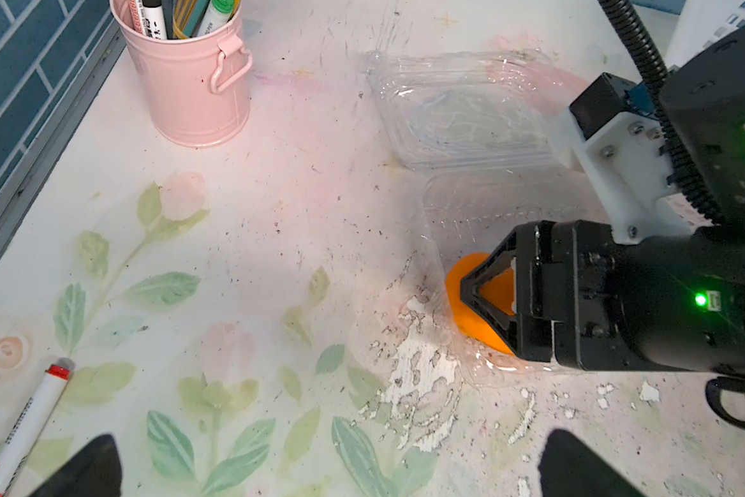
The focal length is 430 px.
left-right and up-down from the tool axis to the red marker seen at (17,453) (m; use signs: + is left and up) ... 0.196, -0.170
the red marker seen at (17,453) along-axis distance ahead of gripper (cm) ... 10.9
